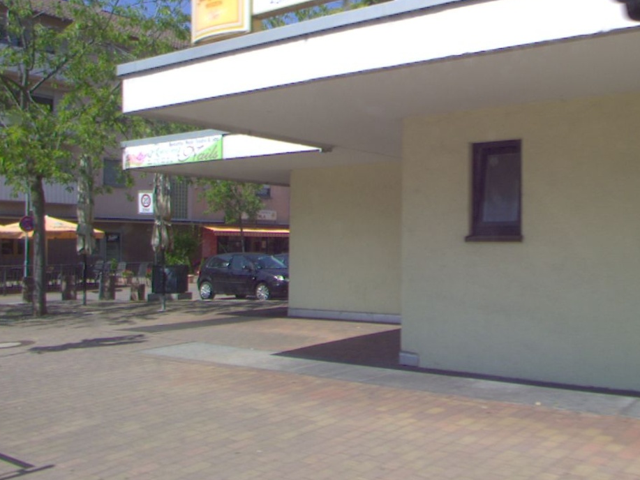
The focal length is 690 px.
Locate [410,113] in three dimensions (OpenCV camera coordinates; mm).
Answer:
(976, -1319, 7333)

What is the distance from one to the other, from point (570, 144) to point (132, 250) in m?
34.1

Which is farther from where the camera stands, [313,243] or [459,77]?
[313,243]

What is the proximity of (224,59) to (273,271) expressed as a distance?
14986mm

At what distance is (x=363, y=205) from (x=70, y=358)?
5.24 m

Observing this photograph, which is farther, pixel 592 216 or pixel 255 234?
pixel 255 234

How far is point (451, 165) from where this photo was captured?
7.25 m

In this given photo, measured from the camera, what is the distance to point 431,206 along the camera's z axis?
742 cm

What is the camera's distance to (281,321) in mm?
12119

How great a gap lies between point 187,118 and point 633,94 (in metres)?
4.81

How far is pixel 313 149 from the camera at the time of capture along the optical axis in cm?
1001

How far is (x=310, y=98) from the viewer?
671 cm

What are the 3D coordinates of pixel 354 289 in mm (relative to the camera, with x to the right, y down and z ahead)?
(639, 824, 12123)

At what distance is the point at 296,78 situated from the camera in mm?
5863

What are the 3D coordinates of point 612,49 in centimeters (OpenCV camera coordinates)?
(207, -131, 459)

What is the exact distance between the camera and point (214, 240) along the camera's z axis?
137 ft

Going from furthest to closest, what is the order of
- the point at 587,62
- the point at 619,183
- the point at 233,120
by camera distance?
the point at 233,120 > the point at 619,183 > the point at 587,62

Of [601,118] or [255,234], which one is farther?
[255,234]

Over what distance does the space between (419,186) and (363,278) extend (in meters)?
4.63

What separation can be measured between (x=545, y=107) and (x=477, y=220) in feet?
4.44

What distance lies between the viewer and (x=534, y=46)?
4439 mm

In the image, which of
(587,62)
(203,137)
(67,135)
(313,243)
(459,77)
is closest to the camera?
(587,62)

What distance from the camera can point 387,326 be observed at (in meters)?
11.0
